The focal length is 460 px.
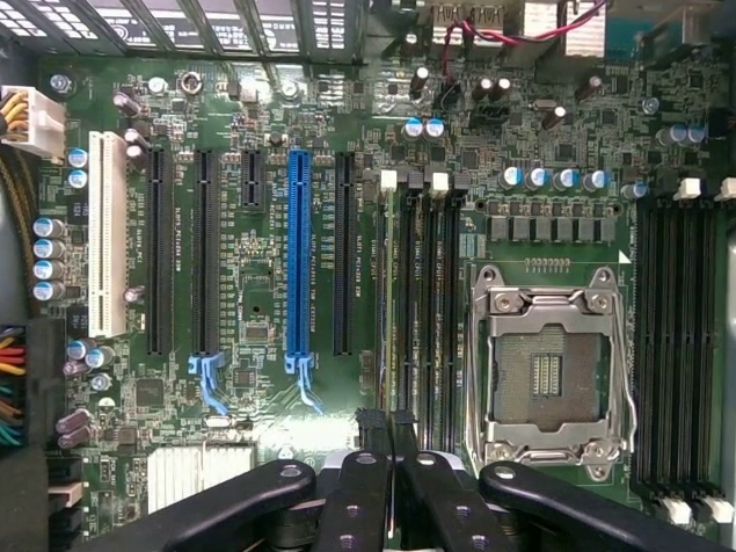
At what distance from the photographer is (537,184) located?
20.8 cm

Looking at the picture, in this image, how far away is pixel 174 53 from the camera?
202 millimetres

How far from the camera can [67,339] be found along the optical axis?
0.652 ft

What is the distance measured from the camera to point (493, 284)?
21.3 cm

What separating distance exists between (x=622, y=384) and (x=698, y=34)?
159 mm

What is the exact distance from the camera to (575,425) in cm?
21.3

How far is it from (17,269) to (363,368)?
15.7 cm

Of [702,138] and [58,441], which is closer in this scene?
[58,441]

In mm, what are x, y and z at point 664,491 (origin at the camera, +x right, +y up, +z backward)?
(140, -101, -211)

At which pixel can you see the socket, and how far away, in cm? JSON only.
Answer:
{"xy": [552, 368], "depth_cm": 21.4}

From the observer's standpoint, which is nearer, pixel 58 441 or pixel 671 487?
pixel 58 441

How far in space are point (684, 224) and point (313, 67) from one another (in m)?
0.190

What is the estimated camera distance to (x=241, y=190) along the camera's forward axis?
0.658ft

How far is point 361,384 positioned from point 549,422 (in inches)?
3.60

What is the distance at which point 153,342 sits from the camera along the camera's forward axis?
0.197m

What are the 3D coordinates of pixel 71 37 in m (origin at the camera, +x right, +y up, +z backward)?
(-0.124, 0.100, -0.189)

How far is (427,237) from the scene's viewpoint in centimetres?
21.1
